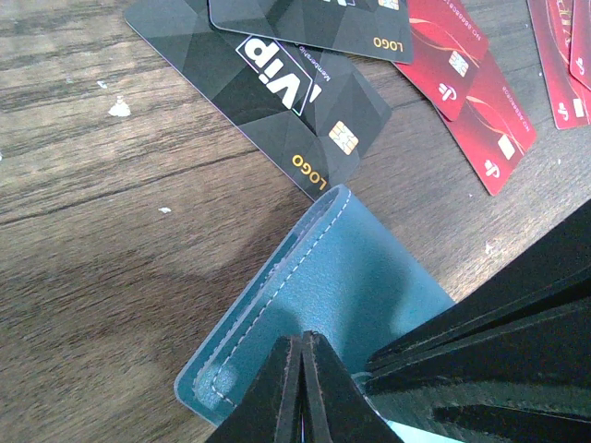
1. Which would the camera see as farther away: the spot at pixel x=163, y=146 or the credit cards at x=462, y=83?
credit cards at x=462, y=83
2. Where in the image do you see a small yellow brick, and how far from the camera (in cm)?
small yellow brick not found
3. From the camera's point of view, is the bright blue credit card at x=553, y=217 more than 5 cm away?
not visible
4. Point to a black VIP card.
x=277, y=92
